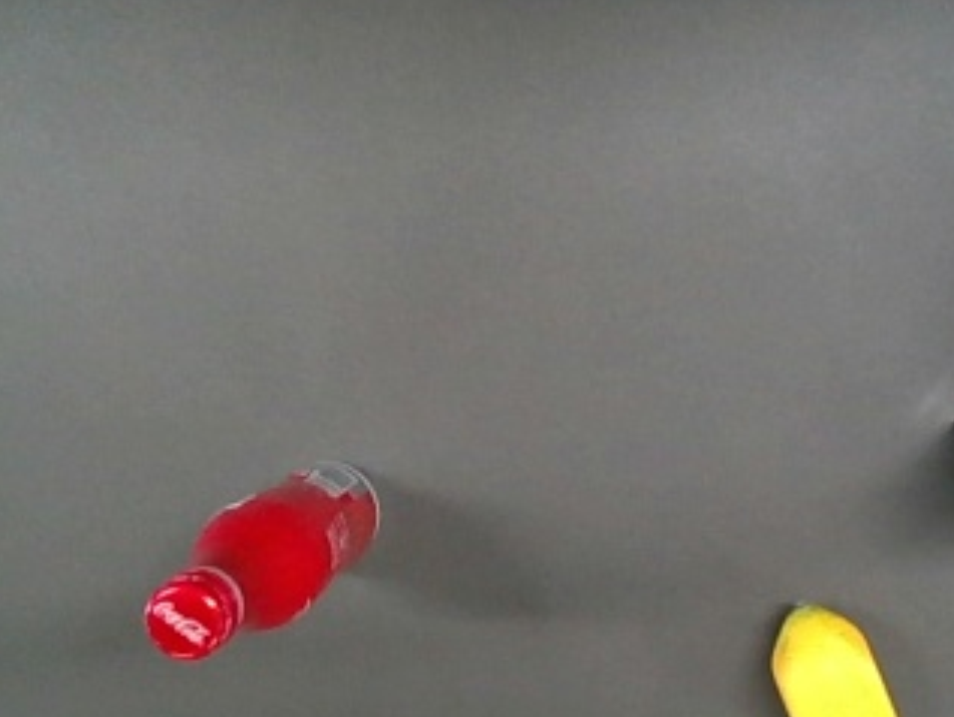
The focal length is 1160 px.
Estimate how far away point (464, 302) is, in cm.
55.6
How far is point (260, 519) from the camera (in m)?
0.457
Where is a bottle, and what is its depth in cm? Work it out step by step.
Pixel: (272, 549)
Endpoints: (232, 504), (289, 618)
Size in the image = √((289 - 232)² + (618 - 504)²) = 127 px
Actual size ≈ 5.2 cm
Depth = focal length · actual size / size in the image = 1160 · 5.2 / 127 = 47.5 cm
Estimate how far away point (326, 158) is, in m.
0.549
